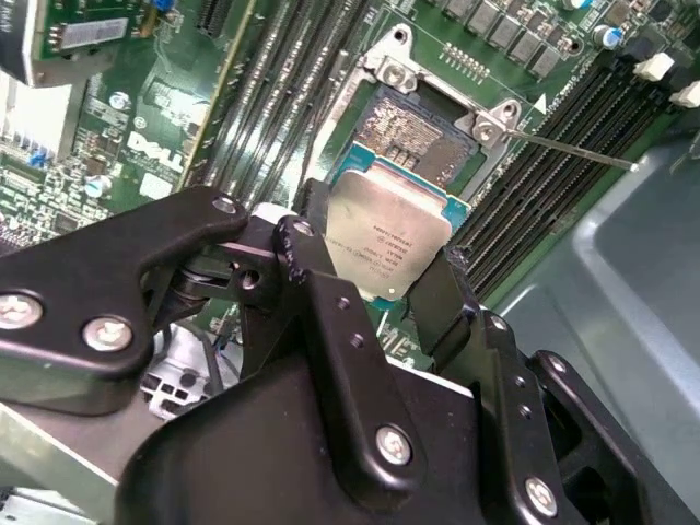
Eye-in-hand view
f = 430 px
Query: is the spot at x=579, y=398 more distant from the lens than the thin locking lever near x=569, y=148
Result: no
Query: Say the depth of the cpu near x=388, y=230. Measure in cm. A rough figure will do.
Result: Roughly 14 cm from the viewpoint.
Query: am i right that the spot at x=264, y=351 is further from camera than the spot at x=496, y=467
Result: yes
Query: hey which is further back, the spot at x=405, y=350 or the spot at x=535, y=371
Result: That's the spot at x=405, y=350.
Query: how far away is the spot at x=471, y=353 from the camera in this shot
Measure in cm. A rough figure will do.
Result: Looks like 11 cm.
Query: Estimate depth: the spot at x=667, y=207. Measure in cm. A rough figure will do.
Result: 17 cm or so.
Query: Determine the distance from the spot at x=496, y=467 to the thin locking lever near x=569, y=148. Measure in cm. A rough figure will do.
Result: ~11 cm
